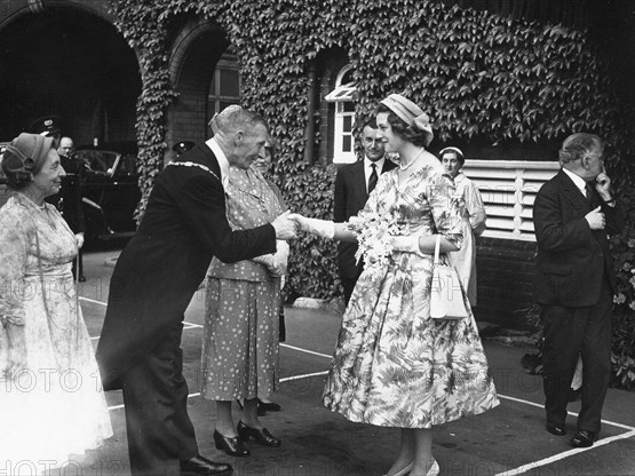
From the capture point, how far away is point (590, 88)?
779cm

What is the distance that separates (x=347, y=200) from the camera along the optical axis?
22.0ft

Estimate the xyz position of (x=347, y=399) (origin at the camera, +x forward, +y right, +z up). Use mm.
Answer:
(4424, 161, -875)

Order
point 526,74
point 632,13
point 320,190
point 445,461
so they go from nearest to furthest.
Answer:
point 445,461 → point 632,13 → point 526,74 → point 320,190

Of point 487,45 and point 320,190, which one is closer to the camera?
point 487,45

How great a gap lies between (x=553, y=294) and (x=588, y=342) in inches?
15.3

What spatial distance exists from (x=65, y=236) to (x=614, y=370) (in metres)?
4.63

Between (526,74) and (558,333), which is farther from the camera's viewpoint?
(526,74)

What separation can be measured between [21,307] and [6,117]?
62.9 feet

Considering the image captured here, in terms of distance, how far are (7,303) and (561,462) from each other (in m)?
3.36

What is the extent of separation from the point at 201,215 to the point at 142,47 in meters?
10.2

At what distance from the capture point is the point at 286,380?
22.4 feet

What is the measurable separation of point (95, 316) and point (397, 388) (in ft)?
19.6

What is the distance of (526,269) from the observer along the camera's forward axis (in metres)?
8.49

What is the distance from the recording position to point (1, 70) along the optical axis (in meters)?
20.6

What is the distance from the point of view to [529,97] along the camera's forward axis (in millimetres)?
8242

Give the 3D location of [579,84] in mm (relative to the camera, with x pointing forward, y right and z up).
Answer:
(7847, 2503, 1470)

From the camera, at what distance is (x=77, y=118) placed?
2221cm

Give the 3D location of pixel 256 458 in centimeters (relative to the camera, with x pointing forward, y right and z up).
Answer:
(495, -37, -133)

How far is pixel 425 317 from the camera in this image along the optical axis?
431cm

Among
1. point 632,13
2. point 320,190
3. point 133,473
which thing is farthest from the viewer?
point 320,190

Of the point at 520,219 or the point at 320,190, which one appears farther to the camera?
the point at 320,190

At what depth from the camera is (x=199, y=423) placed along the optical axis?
5.60m
